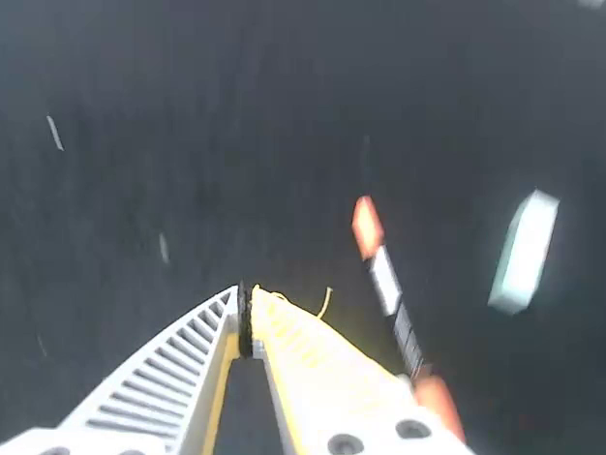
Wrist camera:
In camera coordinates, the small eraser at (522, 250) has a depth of 264 millimetres.
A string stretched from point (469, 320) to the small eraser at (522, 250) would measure 60 millimetres.
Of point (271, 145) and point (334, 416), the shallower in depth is point (334, 416).
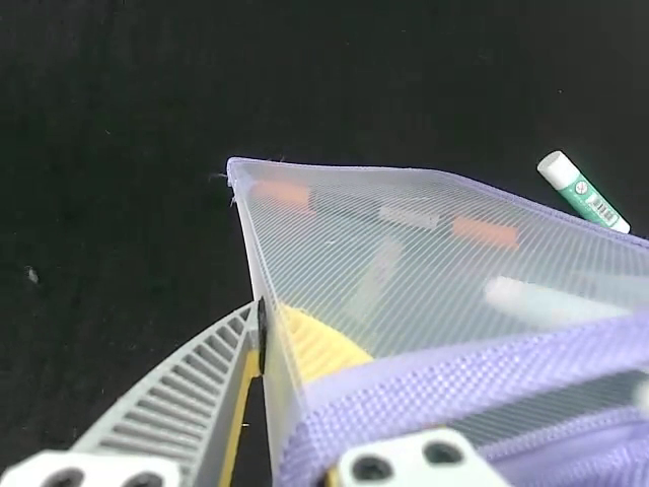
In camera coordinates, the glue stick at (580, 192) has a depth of 339 millimetres.
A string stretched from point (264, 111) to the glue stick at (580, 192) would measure 237 millimetres.
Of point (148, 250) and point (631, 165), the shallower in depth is point (148, 250).
